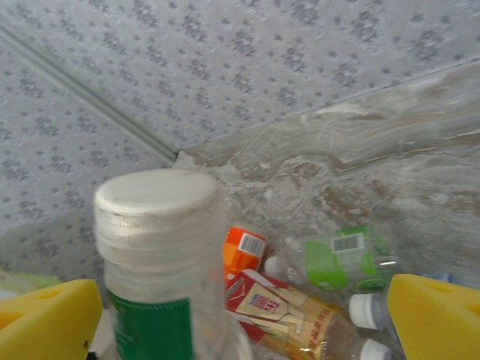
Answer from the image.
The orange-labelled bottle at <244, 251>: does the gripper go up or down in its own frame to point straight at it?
Down.
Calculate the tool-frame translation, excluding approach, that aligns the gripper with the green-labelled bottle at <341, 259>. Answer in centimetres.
Right by 10.1 centimetres / down by 12.6 centimetres.
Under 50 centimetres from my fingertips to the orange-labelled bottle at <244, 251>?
Yes.
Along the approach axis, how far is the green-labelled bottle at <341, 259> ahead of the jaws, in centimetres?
16.3 centimetres.
